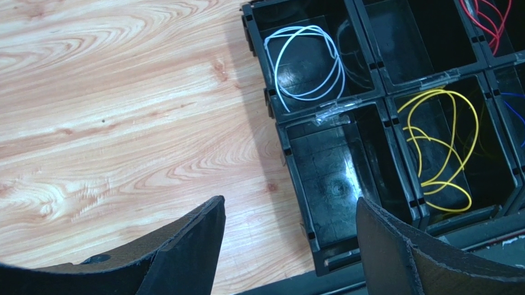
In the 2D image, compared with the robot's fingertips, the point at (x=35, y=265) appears lower.
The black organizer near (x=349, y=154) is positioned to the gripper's right.
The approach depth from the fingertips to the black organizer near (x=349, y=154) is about 18.2 centimetres.
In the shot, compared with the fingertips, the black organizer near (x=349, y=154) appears higher.
